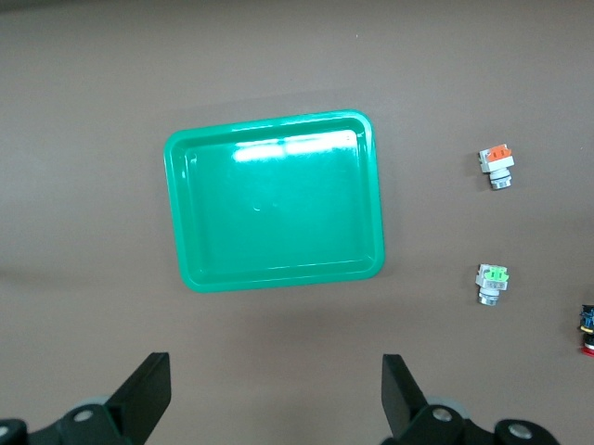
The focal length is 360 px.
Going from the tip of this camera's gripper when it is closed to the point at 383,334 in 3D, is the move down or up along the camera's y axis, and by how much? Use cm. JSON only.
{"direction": "down", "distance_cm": 11.9}

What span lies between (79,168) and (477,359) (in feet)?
2.46

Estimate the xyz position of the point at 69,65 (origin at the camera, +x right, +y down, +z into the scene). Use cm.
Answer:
(-38.5, -26.9, 59.4)

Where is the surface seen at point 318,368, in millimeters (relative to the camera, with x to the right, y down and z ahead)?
(33, 245, 620)

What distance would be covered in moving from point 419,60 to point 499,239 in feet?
1.02

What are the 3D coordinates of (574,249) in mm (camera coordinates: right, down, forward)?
(440, 37, 570)

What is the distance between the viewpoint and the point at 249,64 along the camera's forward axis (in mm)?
574

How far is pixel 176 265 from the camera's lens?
0.62 metres

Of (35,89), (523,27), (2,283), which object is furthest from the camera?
(2,283)

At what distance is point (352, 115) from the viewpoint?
0.54 m

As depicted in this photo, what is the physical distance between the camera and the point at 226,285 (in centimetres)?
58.5

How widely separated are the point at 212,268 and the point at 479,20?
1.891 ft

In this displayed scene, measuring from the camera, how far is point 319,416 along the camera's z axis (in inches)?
24.76

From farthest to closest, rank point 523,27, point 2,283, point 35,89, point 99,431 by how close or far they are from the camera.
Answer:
point 2,283, point 35,89, point 523,27, point 99,431

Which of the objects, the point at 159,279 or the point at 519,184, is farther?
the point at 159,279

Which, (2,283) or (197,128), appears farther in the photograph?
(2,283)

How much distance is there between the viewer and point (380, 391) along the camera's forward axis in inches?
24.26

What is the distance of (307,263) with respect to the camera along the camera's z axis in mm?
600

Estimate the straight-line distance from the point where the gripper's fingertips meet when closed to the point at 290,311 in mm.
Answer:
456

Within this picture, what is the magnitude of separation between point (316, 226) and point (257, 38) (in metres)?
0.32

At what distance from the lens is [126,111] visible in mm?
596

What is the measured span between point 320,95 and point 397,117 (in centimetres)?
12.7

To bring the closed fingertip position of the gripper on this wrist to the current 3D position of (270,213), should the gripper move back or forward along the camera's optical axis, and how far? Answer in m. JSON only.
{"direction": "forward", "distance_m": 0.431}

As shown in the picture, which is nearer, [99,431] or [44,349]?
[99,431]

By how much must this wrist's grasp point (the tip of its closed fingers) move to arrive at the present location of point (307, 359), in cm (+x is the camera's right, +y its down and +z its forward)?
(2.4, 16.7, 45.5)

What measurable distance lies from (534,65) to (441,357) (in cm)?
48.6

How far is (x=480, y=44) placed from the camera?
54.6cm
